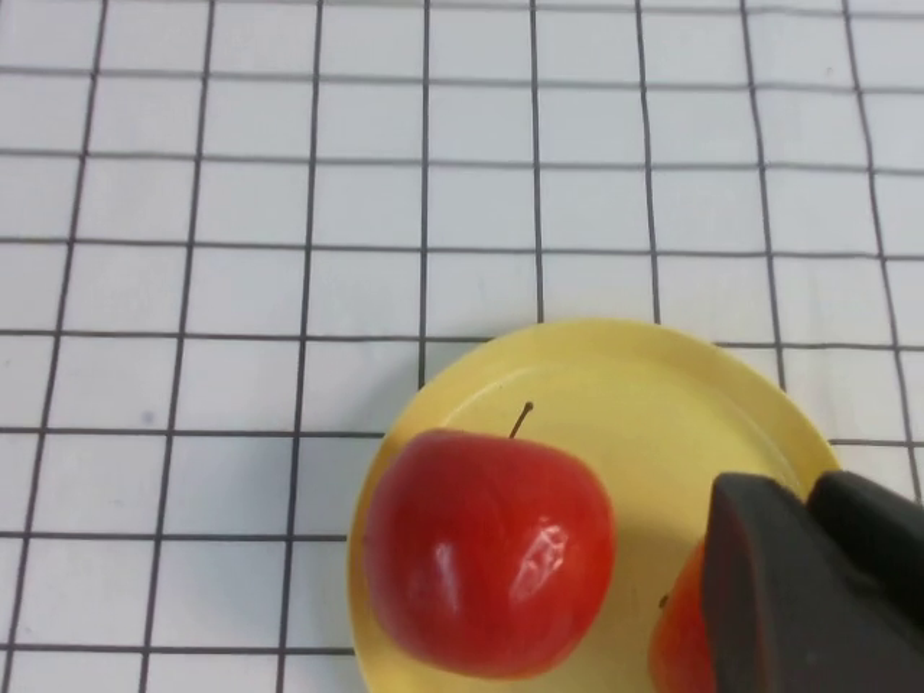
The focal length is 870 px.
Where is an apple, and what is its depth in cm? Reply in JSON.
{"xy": [488, 542], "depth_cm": 24.5}
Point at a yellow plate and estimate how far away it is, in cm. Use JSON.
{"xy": [653, 404], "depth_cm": 34.0}
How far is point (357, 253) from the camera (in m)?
0.363
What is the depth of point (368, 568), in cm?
25.9
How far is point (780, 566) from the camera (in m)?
0.087
